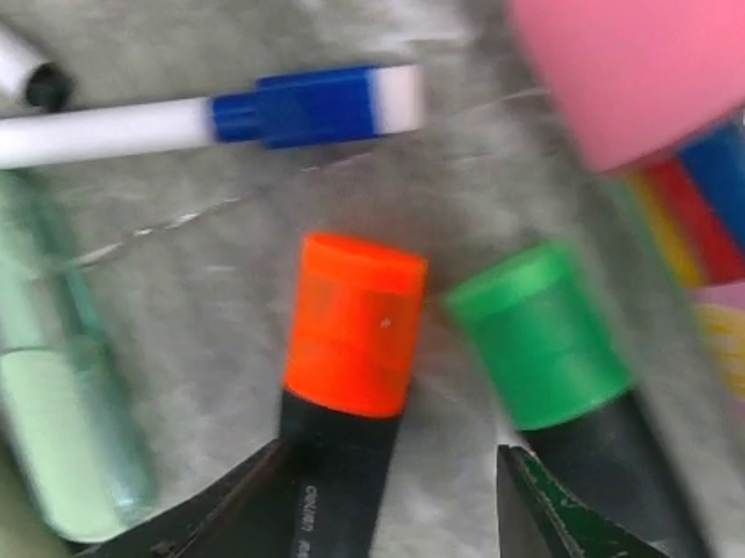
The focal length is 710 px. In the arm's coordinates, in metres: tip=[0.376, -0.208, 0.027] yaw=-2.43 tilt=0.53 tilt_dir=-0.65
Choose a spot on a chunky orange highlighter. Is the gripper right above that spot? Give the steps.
Chunky orange highlighter: pixel (362, 288)
Going straight down, the gripper lands at: (399, 455)
Offset right in the picture ≈ -0.006 m
Offset up in the picture ≈ 0.037 m
Picture right, in the arm's axes = (cos(yaw), sin(yaw)) = (cos(-2.43), sin(-2.43)) = (-0.757, -0.653)
Picture up, in the arm's axes = (-sin(yaw), cos(yaw)) = (0.653, -0.757)
Move = offset right × picture right + offset up × picture up = -0.006 × (-0.757, -0.653) + 0.037 × (0.653, -0.757) = (0.029, -0.024) m
New position = tip + move = (0.376, -0.208) + (0.029, -0.024) = (0.405, -0.232) m
Length of the move = √(0.029² + (-0.024)²) = 0.038 m
Lined up (within 0.02 m)? 0.038 ≥ 0.02, so no
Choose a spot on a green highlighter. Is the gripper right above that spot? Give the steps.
Green highlighter: pixel (78, 443)
Going straight down, the gripper lands at: (399, 455)
Offset right in the picture ≈ -0.073 m
Offset up in the picture ≈ -0.002 m
Picture right, in the arm's axes = (cos(yaw), sin(yaw)) = (cos(-2.43), sin(-2.43)) = (-0.757, -0.653)
Picture up, in the arm's axes = (-sin(yaw), cos(yaw)) = (0.653, -0.757)
Move = offset right × picture right + offset up × picture up = -0.073 × (-0.757, -0.653) + (-0.002) × (0.653, -0.757) = (0.054, 0.049) m
New position = tip + move = (0.376, -0.208) + (0.054, 0.049) = (0.430, -0.159) m
Length of the move = √(0.054² + 0.049²) = 0.073 m
Lined up (within 0.02 m)? 0.073 ≥ 0.02, so no
